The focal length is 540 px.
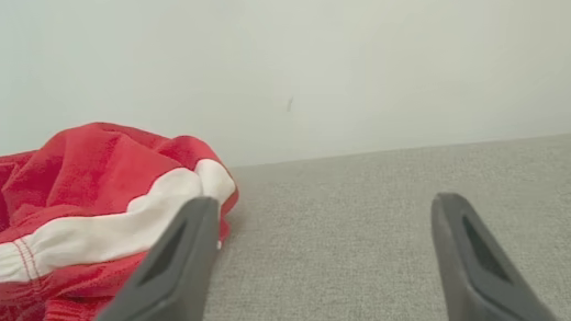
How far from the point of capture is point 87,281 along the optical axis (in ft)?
0.804

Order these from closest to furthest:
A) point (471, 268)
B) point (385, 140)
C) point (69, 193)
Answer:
point (471, 268)
point (69, 193)
point (385, 140)

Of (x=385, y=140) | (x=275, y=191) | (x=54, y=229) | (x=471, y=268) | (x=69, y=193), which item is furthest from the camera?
(x=385, y=140)

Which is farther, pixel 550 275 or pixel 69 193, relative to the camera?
pixel 69 193

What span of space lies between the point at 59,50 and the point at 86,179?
37.2 cm

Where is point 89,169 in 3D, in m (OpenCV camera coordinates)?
(-0.106, 0.005, 0.306)

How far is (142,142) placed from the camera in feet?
1.094

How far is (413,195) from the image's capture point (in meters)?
0.353

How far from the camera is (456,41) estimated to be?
0.539 meters

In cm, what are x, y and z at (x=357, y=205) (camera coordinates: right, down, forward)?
(4.9, 3.0, 35.6)

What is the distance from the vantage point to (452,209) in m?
0.100

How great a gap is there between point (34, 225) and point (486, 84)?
45.4cm

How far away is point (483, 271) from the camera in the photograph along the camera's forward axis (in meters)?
0.085

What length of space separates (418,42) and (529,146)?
188 millimetres

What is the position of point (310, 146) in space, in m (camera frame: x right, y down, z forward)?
(0.029, -0.016, 0.615)

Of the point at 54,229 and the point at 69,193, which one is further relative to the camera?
the point at 69,193

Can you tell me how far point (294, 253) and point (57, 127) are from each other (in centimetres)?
44.9

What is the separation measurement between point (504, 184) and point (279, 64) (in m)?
0.304

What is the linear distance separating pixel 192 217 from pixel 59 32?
573mm

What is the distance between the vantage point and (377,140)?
0.598 meters

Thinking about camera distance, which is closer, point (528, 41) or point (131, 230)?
point (131, 230)

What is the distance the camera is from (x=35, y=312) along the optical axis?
0.244 metres

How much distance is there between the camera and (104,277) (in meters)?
0.247
